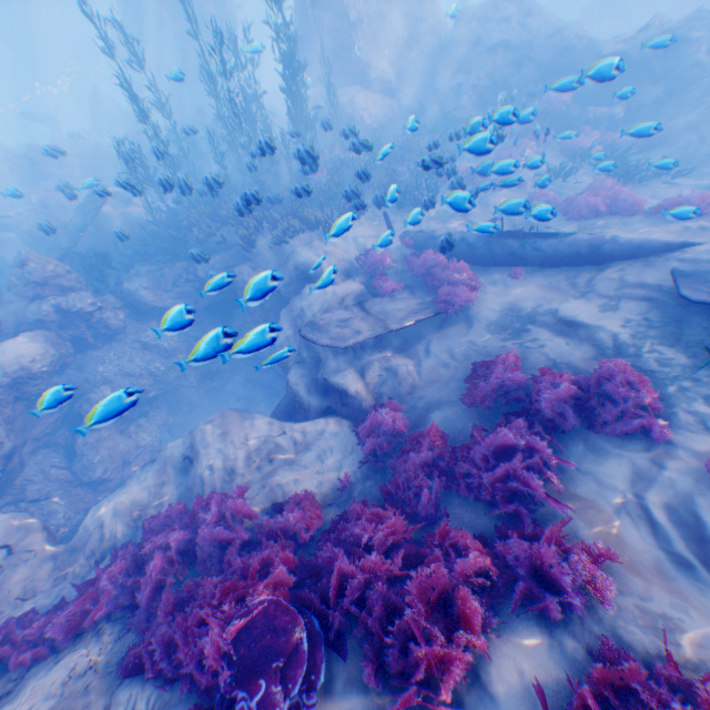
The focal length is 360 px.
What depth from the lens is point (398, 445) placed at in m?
7.13

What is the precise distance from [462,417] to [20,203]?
30090mm

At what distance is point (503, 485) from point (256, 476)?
17.0 ft

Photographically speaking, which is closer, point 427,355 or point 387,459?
point 387,459

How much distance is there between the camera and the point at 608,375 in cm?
574

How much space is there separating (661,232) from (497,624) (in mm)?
10349

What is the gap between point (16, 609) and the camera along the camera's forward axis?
21.4ft

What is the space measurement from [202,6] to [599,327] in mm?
36541

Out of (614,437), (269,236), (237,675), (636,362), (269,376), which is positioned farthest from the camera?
(269,376)

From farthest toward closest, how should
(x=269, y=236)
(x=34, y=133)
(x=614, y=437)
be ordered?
(x=34, y=133) → (x=269, y=236) → (x=614, y=437)

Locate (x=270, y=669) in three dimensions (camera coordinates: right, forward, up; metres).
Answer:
(-0.86, 3.59, -3.18)

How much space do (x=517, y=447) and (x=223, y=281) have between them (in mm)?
5456

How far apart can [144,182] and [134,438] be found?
34.1 feet

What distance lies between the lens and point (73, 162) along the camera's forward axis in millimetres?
22984

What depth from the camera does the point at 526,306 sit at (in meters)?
8.66

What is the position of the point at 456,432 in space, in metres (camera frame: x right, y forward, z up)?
(1.99, 6.97, -1.51)

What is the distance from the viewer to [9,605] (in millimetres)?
6590

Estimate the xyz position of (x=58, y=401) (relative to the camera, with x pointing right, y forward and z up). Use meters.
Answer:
(-4.14, 4.95, -0.64)

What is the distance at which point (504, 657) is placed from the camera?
3859mm

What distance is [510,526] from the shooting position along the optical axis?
4.97 m

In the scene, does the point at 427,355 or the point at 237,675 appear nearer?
the point at 237,675

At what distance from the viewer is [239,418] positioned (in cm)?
914
